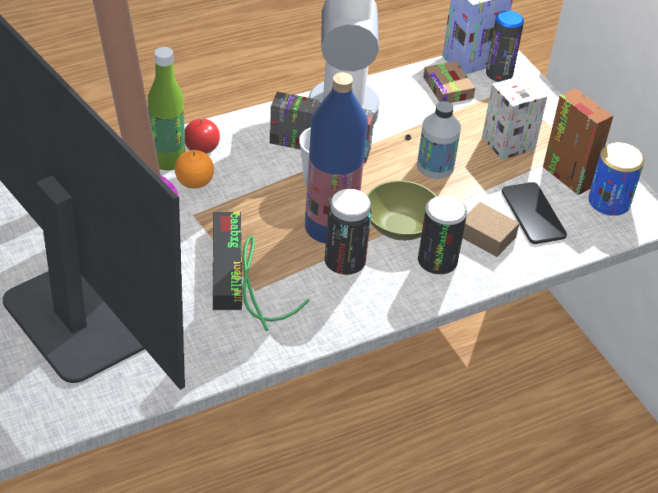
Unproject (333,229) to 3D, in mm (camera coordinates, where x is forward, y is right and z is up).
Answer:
(2018, 7, 26)

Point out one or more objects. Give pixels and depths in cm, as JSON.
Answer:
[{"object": "can", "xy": [616, 178], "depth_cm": 215.7}, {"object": "box", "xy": [489, 229], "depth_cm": 212.7}]

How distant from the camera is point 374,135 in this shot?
233.4 cm

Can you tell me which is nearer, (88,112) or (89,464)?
(88,112)

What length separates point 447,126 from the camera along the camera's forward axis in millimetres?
2192

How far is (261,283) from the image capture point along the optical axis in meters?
2.06

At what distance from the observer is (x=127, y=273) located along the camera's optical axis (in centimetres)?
172.2

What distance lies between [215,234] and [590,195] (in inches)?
25.85

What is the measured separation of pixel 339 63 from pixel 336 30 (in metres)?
0.07

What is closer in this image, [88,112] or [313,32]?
[88,112]

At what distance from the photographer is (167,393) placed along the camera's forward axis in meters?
1.89

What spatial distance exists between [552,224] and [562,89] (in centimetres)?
59.0

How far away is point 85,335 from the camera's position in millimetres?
1948

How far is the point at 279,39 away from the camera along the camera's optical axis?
3595mm

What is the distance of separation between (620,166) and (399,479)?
32.17 inches

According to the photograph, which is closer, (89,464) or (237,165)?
(237,165)

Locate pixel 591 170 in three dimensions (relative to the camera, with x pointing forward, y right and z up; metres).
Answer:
(2.227, 0.455, 0.132)

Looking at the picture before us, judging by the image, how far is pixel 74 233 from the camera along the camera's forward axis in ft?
5.96
